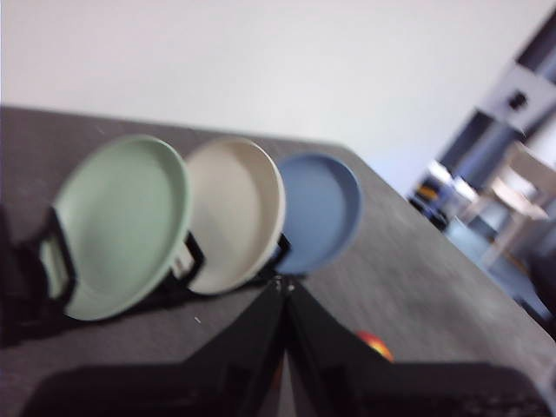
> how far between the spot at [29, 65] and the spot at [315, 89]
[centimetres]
61.3 centimetres.
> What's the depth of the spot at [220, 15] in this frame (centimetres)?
72.4 centimetres.
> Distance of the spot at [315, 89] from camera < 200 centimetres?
Yes.
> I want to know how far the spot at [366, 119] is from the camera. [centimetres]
120.0 centimetres.
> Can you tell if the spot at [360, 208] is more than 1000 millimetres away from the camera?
No.
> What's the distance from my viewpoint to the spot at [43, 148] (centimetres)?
60.1 centimetres.
